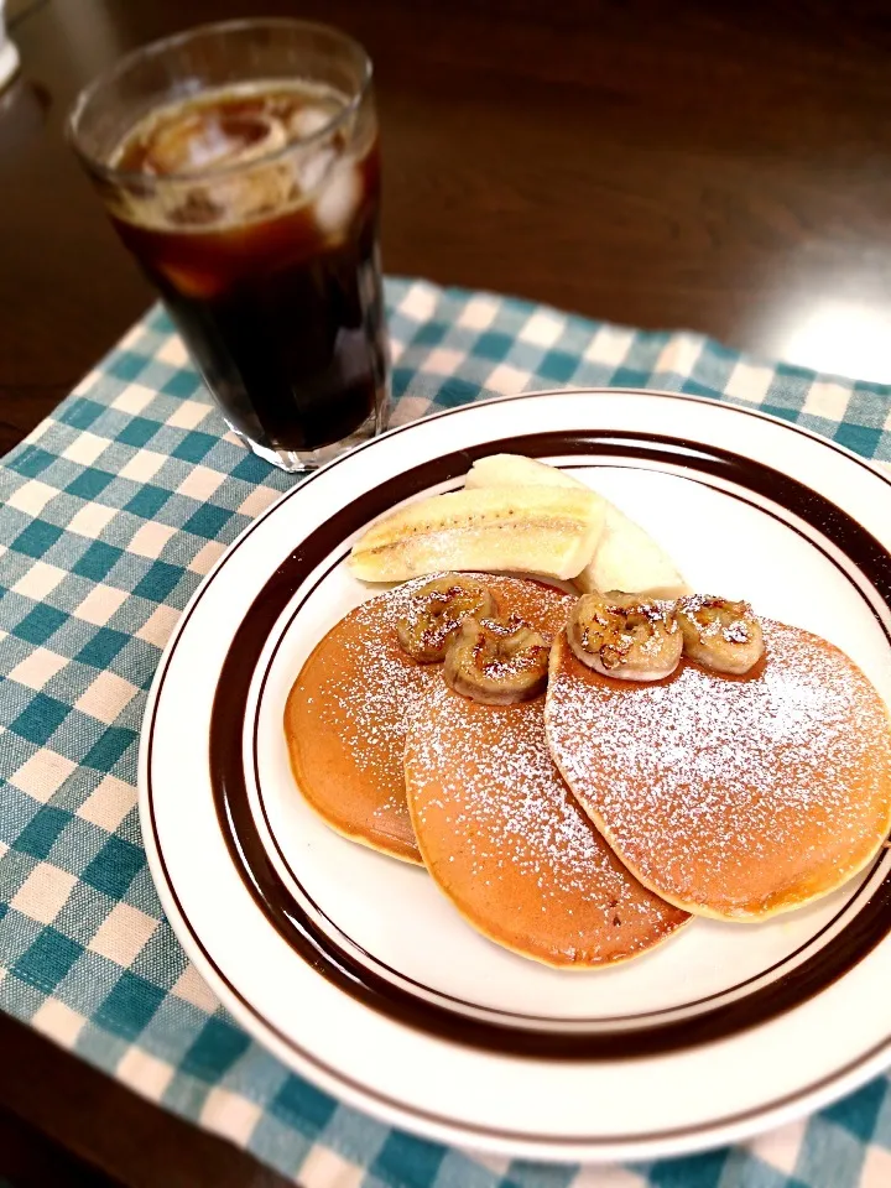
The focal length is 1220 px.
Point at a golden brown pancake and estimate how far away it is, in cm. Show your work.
Position in the image: (376, 709)
Edges: (312, 806), (485, 573)
Span in the image = sqrt((485 - 312)**2 + (806 - 573)**2) = 290 px
Physical span ~ 8.5 cm
Distance = focal length * physical span / span in the image = 1220 * 8.5 / 290 = 35.8 cm
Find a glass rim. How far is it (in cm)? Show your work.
Position in the image: (192, 36)
Edges: (66, 133), (370, 58)
Span in the image = sqrt((370 - 66)**2 + (133 - 58)**2) = 313 px
Physical span ~ 9.9 cm
Distance = focal length * physical span / span in the image = 1220 * 9.9 / 313 = 38.6 cm
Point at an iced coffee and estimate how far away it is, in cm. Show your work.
Position in the image: (264, 249)
Edges: (204, 34), (319, 460)
Span in the image = sqrt((319 - 204)**2 + (460 - 34)**2) = 441 px
Physical span ~ 14.2 cm
Distance = focal length * physical span / span in the image = 1220 * 14.2 / 441 = 39.3 cm
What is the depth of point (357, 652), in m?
0.368
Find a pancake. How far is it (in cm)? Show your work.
Position in the image: (519, 839)
Edges: (417, 708), (618, 960)
Span in the image = sqrt((618 - 417)**2 + (960 - 708)**2) = 322 px
Physical span ~ 8.6 cm
Distance = focal length * physical span / span in the image = 1220 * 8.6 / 322 = 32.6 cm
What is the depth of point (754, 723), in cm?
33.2
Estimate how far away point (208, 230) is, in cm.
36.7
